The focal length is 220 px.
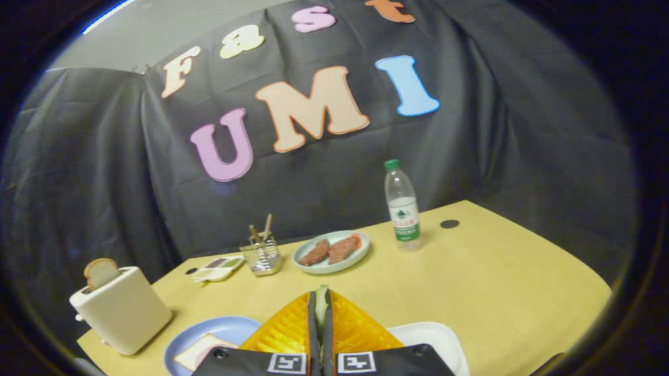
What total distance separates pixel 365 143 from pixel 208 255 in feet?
3.00

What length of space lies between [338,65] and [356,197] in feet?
2.02

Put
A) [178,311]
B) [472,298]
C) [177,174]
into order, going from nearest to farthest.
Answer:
[472,298], [178,311], [177,174]

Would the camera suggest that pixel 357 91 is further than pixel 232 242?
No

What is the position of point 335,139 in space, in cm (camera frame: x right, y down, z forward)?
(0.4, -20.5, 78.9)

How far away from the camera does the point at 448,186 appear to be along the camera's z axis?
74.1 centimetres

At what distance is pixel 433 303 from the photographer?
271 mm

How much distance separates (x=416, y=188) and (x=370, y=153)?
8.93 inches

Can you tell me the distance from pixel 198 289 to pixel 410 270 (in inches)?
22.18

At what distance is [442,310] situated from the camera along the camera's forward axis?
247 millimetres

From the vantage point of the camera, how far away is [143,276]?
0.29m

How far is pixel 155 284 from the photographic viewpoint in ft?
1.67

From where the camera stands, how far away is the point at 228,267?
56.4 cm

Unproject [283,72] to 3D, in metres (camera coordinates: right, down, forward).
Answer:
(-0.201, -0.560, 0.769)

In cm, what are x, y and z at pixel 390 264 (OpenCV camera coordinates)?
(12.3, 18.7, 43.2)

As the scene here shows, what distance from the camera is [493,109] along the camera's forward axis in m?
0.67

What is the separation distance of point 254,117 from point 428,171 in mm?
712

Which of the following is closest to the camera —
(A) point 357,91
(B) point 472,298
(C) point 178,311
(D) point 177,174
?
(B) point 472,298

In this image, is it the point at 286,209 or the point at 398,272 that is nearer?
the point at 398,272

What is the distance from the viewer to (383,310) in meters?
0.29

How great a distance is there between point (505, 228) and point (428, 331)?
392 millimetres

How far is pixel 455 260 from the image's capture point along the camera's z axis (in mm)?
374

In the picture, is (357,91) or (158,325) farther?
(357,91)
